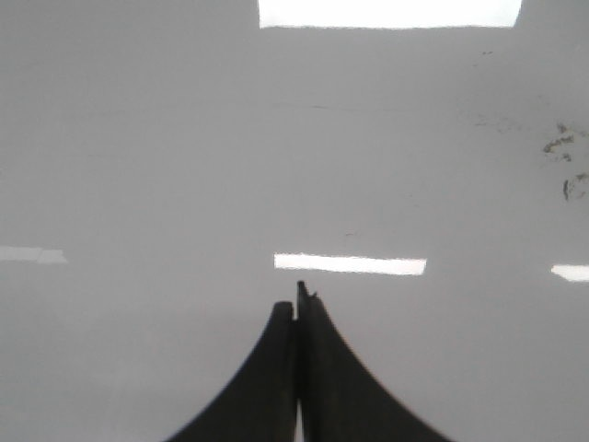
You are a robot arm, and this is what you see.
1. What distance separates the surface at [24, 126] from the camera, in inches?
14.1 in
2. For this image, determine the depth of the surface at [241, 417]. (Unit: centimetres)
6.7 cm
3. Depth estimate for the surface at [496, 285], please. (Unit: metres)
0.322 m
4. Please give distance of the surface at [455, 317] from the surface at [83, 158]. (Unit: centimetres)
29.9 cm
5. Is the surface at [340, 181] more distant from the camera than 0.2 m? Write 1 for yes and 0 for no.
1
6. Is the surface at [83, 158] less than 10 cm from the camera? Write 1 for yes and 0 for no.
0
